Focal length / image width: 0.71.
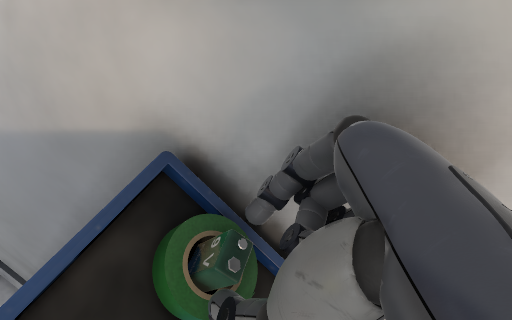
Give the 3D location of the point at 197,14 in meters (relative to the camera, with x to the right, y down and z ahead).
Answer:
(-0.030, -0.076, 0.191)

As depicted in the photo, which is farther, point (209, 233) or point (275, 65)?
point (209, 233)

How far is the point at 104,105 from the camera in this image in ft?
0.922

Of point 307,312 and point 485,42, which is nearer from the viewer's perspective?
point 307,312

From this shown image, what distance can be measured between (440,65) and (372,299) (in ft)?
0.345

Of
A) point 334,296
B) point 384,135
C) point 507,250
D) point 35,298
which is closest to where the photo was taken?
point 507,250

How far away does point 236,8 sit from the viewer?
0.586 feet

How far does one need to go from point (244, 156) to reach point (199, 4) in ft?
0.320

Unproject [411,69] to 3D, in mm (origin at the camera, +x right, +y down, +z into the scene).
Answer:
(67, -39, 158)

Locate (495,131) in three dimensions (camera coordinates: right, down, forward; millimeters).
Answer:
(103, -12, 158)

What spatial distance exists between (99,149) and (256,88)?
18.9cm

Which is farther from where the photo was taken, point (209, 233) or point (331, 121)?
point (209, 233)

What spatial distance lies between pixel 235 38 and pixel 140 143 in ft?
0.455

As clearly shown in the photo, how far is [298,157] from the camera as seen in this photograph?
0.172m

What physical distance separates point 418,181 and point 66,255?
0.555 ft

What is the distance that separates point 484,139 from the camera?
0.163m

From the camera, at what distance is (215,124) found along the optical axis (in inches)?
9.33

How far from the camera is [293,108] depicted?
0.200 meters

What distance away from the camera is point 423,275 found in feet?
0.253

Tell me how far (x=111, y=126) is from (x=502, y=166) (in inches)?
10.35

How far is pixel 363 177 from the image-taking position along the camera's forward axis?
10.9cm

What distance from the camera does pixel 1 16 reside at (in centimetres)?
27.1

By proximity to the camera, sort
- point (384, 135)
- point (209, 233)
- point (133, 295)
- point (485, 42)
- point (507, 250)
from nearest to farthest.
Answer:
point (507, 250) < point (384, 135) < point (485, 42) < point (133, 295) < point (209, 233)
